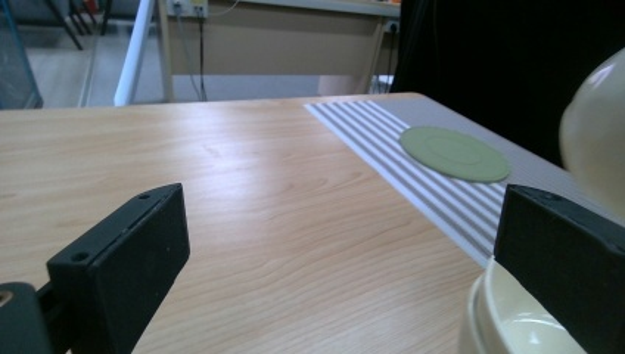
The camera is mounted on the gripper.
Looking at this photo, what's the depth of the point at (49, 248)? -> approximately 0.244 m
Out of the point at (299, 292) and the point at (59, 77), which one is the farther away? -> the point at (59, 77)
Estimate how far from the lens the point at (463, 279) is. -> approximately 0.278 m
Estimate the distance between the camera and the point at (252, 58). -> approximately 1.653 m
